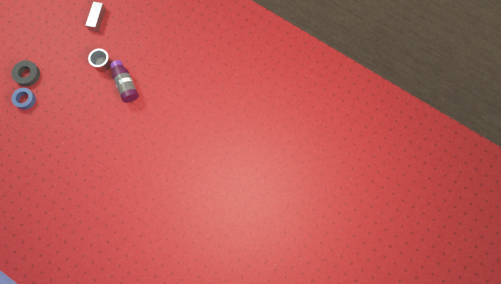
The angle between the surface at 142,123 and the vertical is 90 deg.
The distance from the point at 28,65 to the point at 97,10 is 0.23 m.
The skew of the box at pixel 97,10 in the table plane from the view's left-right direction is 79 deg.
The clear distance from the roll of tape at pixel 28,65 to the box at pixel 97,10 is 0.16 m.
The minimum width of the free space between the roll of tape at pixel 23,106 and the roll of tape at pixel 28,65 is 0.01 m.
